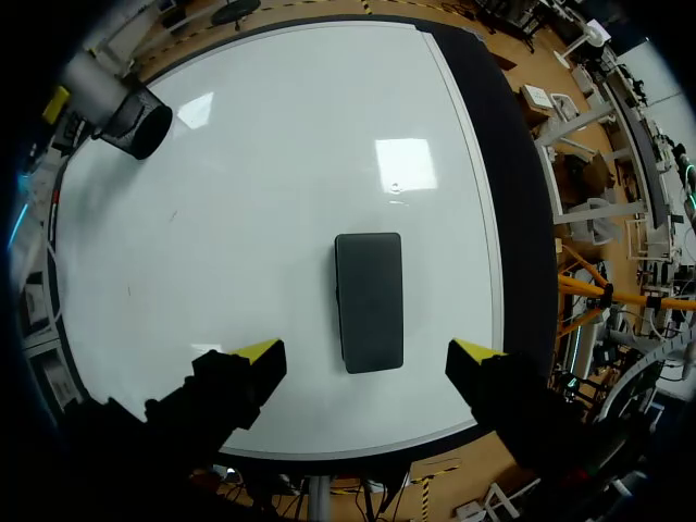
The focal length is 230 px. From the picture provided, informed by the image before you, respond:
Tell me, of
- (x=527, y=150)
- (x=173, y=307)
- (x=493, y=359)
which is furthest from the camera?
(x=527, y=150)

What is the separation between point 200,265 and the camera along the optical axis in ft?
0.617

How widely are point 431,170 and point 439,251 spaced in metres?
0.082

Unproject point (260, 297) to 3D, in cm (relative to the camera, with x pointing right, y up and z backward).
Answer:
(-9.3, -3.3, -19.5)

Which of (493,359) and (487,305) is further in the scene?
(487,305)

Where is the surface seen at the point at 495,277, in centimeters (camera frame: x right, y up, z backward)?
(14.5, -1.8, -21.8)

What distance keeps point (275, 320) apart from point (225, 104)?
24.9cm

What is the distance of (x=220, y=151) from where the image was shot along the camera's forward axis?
186 millimetres

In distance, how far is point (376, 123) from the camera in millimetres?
201

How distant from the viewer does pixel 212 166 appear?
7.33 inches

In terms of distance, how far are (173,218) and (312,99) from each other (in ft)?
0.645

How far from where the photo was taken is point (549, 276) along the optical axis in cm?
23.1

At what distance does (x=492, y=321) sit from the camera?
21.9 cm

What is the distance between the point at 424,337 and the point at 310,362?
0.373 ft

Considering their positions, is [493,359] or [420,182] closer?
[493,359]

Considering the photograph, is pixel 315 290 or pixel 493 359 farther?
pixel 315 290

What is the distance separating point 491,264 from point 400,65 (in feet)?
0.855

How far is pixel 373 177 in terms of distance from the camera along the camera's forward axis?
0.664 feet

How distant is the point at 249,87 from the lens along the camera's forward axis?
186mm

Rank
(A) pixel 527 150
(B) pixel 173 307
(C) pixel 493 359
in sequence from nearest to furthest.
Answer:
(C) pixel 493 359 → (B) pixel 173 307 → (A) pixel 527 150

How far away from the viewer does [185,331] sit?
0.187m

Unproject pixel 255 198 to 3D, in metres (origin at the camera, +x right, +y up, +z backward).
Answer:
(-0.100, 0.059, -0.192)

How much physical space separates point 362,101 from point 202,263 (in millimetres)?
234
